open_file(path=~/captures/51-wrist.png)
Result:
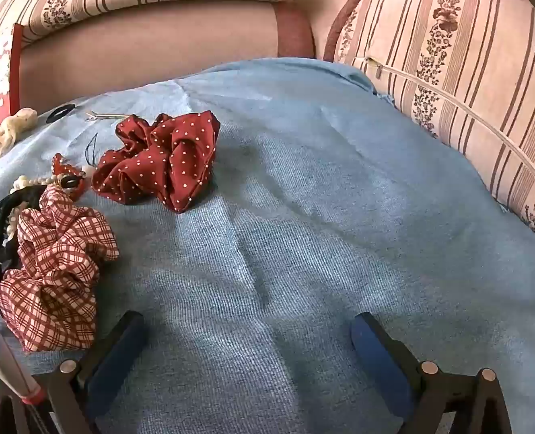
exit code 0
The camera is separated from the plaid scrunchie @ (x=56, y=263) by 7.7 cm.
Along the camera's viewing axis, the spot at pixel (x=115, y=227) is 13.1 cm out.
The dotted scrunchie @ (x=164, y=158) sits 13.7 cm from the camera.
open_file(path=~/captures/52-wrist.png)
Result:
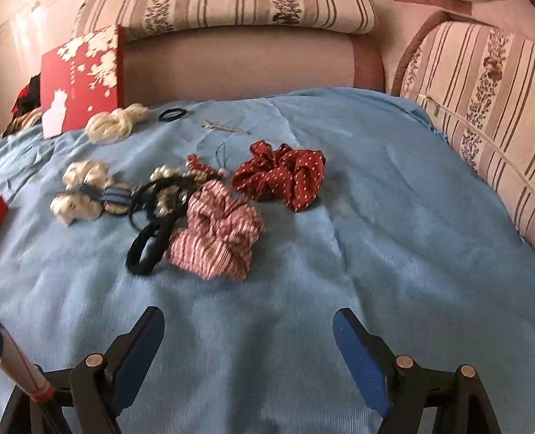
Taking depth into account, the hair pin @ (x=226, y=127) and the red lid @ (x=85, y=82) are 36.0 cm apart.
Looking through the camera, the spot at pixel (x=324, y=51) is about 47.6 cm away.
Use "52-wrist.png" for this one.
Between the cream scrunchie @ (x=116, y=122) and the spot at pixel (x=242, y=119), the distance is 22.9 cm.
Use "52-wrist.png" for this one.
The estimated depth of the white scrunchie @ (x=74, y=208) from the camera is 20.6 cm.
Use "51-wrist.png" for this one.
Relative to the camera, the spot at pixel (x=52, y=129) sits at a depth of 21.0 cm.
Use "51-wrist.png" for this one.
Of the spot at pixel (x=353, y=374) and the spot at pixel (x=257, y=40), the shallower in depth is the spot at pixel (x=353, y=374).
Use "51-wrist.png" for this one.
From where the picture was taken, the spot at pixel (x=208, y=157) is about 13.8 cm away.
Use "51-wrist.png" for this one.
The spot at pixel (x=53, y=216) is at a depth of 9.1 cm.
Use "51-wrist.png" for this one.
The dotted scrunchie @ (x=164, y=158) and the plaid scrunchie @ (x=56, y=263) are 8.6 cm apart.
